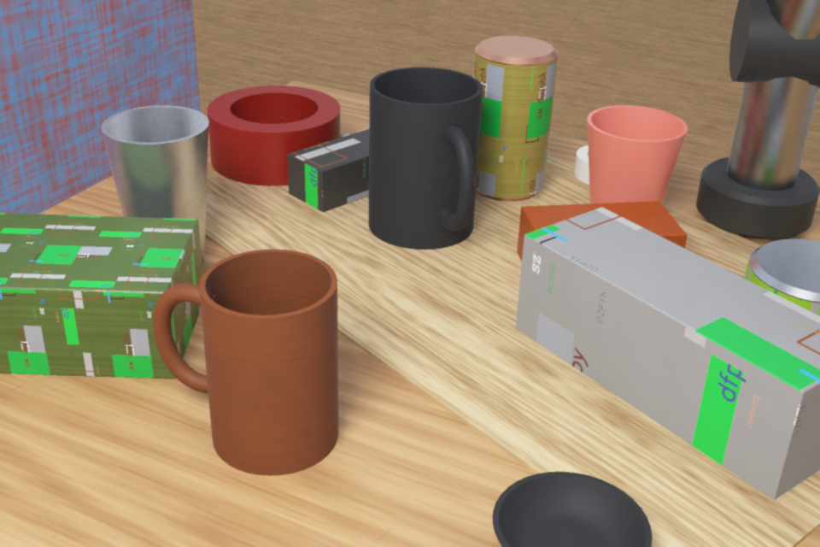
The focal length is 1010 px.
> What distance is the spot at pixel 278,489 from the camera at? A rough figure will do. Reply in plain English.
About 53 centimeters from the camera.
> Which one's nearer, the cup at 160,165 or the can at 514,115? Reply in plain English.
I'd say the cup.
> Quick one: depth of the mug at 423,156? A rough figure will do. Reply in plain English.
The depth is 72 centimeters.
